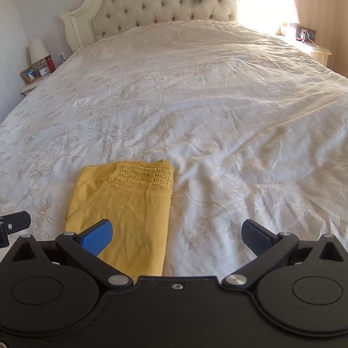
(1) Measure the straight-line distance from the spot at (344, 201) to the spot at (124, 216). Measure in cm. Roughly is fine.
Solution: 41 centimeters
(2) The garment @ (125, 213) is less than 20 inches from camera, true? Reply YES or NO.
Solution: YES
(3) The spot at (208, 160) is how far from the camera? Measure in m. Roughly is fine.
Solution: 0.41 meters
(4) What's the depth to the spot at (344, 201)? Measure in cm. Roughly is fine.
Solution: 27 centimeters
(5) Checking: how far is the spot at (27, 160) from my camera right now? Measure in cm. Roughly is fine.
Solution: 51 centimeters
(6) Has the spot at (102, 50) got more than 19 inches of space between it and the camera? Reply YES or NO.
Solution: YES
